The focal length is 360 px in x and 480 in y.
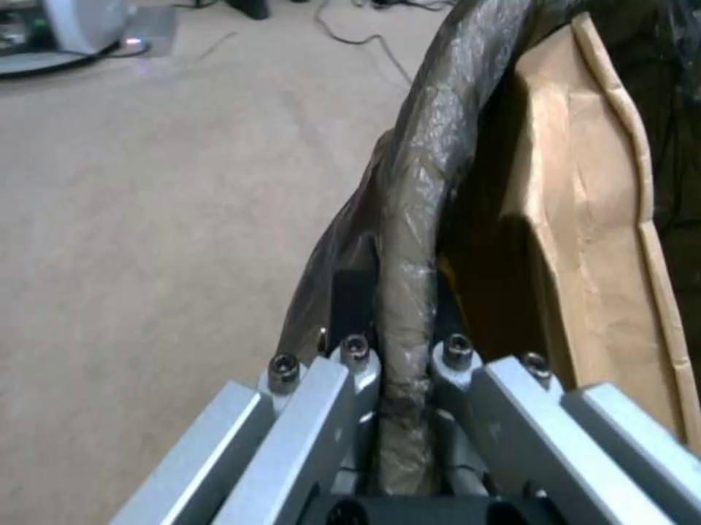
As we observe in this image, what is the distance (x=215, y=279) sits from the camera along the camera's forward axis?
0.550m

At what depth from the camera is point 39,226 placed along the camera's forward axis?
57.9 centimetres

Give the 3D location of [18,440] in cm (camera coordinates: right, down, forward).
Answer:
(-37.8, 14.9, 40.1)

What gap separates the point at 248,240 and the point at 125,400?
9.82 inches

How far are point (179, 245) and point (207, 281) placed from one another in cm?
8.2

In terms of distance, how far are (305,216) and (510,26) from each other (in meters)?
0.540

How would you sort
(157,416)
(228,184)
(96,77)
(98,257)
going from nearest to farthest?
(157,416) < (98,257) < (228,184) < (96,77)

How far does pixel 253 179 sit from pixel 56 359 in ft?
1.210

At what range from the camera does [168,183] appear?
658 mm

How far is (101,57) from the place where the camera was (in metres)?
0.890

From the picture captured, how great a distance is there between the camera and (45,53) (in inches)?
28.67

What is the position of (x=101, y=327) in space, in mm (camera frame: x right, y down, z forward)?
(-346, 64, 490)

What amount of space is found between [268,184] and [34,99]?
0.578 meters

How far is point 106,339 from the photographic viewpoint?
0.479 metres

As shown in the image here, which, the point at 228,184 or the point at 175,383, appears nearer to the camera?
the point at 175,383

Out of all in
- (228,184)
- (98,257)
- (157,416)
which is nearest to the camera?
(157,416)

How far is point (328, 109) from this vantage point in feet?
2.789

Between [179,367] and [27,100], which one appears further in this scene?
[27,100]

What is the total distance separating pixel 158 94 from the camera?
827 millimetres

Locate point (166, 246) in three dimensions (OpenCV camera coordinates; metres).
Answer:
(-0.300, -0.024, 0.578)

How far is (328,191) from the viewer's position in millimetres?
685

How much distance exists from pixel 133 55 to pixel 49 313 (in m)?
0.642
